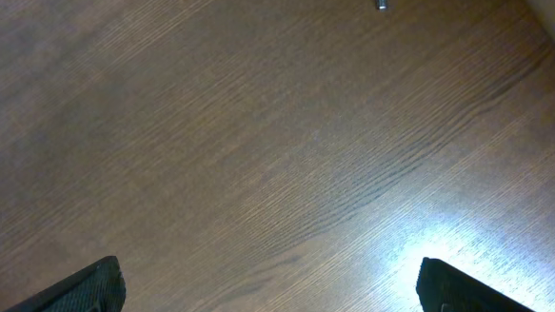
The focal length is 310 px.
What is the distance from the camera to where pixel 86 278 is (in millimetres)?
75

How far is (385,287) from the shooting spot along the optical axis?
1.070 ft

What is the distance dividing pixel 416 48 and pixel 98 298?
0.358 metres

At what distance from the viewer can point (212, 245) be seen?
31.8 centimetres

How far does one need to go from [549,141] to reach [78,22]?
1.714 feet

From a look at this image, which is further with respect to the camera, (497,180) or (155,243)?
(497,180)

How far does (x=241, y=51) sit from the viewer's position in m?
0.326

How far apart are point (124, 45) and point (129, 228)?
0.191 meters

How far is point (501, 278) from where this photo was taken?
33.3cm

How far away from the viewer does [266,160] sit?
1.063 feet

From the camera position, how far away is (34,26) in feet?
1.037

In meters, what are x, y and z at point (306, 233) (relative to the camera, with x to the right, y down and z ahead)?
(0.030, 0.081, 0.324)

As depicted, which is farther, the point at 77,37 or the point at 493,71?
the point at 493,71

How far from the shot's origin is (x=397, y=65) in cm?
33.4

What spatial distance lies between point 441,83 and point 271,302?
0.973 feet

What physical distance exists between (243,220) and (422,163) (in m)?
0.200

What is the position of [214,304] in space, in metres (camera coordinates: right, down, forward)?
(-0.065, 0.155, 0.317)

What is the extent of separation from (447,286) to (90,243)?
336 millimetres

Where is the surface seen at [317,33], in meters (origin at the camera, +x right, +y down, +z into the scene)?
(0.043, -0.130, 0.331)

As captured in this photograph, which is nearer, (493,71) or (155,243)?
(155,243)

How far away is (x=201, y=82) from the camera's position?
0.323 meters
